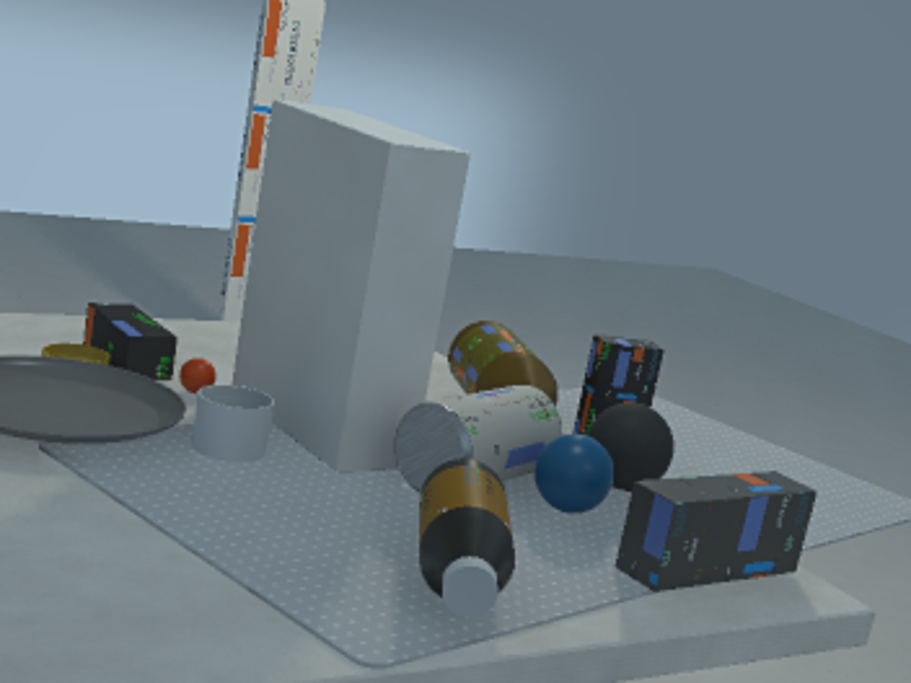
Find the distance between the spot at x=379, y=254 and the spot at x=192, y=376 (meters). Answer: ~0.226 meters
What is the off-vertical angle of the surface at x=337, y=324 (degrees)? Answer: ~0°
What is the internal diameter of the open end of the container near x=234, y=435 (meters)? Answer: ~0.049 meters
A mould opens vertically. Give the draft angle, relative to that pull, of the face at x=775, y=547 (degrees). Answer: ~0°
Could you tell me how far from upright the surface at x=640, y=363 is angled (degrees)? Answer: ~1°
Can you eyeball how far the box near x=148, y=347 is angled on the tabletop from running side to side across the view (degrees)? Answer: ~56°
